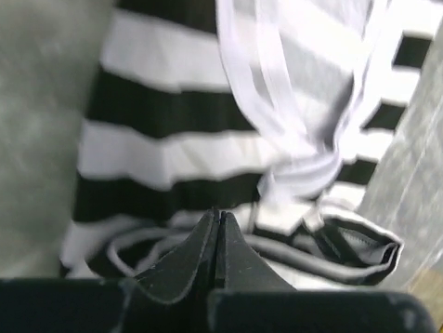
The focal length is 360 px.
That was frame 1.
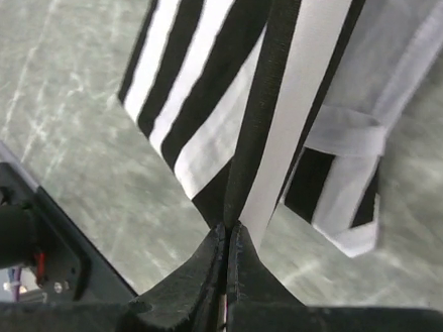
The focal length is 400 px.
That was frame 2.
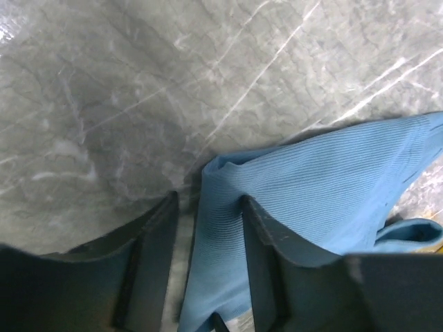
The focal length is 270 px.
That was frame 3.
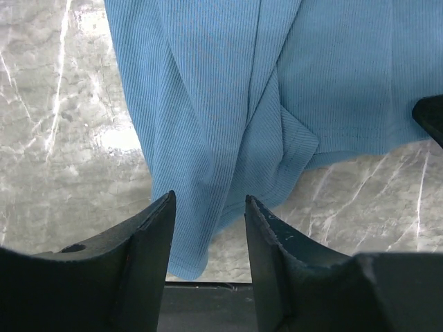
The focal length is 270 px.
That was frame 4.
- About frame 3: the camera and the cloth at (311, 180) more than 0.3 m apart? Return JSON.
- {"answer": false}
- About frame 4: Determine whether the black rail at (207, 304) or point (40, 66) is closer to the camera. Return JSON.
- {"answer": "point (40, 66)"}
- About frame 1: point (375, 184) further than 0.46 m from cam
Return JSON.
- {"answer": false}
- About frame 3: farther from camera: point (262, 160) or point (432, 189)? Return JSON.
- {"answer": "point (432, 189)"}
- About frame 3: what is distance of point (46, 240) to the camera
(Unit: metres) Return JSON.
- {"answer_m": 0.130}
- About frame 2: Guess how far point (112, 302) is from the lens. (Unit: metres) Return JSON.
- {"answer_m": 0.334}
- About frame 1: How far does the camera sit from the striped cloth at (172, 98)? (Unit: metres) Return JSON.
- {"answer_m": 0.137}
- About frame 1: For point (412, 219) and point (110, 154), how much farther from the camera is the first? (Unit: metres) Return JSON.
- {"answer_m": 0.186}
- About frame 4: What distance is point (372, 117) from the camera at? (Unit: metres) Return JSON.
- {"answer_m": 0.182}
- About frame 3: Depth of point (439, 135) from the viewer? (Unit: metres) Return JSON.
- {"answer_m": 0.232}
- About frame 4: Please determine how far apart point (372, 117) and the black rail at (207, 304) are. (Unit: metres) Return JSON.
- {"answer_m": 0.204}
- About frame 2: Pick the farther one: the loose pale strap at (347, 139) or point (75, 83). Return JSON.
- {"answer": "point (75, 83)"}
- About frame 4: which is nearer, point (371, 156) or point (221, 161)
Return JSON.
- {"answer": "point (221, 161)"}
